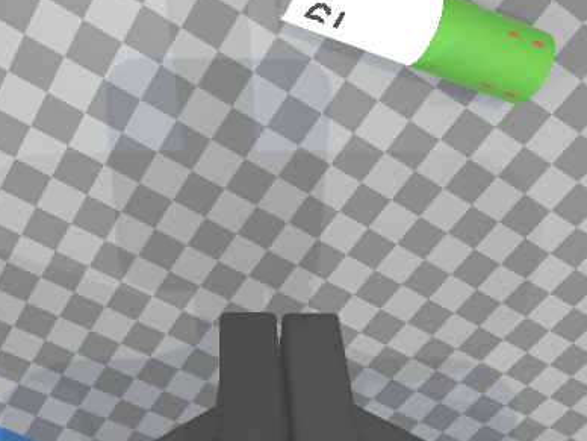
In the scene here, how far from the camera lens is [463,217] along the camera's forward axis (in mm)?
151

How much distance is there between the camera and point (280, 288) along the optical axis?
156mm

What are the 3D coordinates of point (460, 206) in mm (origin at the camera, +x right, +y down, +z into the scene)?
(38, -3, 150)

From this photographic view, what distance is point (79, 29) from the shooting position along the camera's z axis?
0.396ft

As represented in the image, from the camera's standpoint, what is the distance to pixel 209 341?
16.1cm

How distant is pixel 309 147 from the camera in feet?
0.454

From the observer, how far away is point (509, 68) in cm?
12.0

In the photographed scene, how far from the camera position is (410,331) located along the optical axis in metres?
0.166

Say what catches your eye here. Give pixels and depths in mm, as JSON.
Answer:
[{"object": "battery", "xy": [415, 25], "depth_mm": 114}]

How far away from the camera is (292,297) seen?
0.157 metres

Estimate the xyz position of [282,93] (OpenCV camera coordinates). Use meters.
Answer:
(-0.002, -0.026, 0.132)
